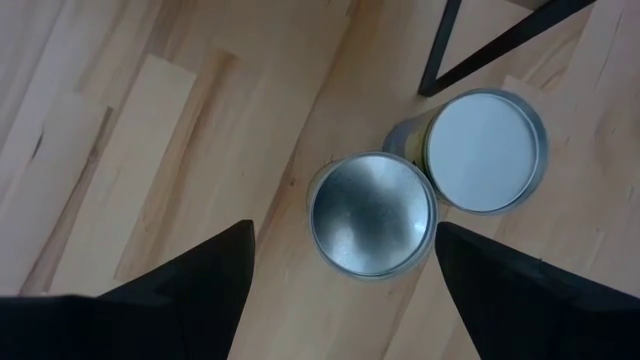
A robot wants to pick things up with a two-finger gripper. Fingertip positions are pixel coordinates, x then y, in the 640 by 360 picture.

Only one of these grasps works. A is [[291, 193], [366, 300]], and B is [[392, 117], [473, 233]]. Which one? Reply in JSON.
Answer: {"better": "B", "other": "slips"}

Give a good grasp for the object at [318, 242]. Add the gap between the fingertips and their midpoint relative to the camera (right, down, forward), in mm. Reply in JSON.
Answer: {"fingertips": [[385, 129], [439, 230]], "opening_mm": 72, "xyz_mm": [56, -2, 202]}

